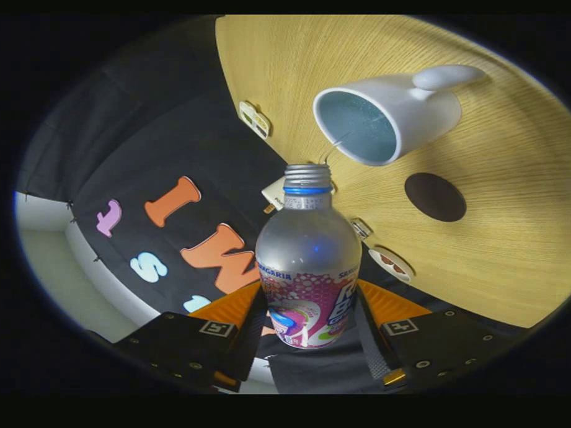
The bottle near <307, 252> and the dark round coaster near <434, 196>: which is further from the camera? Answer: I think the dark round coaster.
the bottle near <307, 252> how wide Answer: roughly 5.7 cm
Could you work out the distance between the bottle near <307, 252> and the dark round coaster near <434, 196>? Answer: Looks like 17.3 cm.
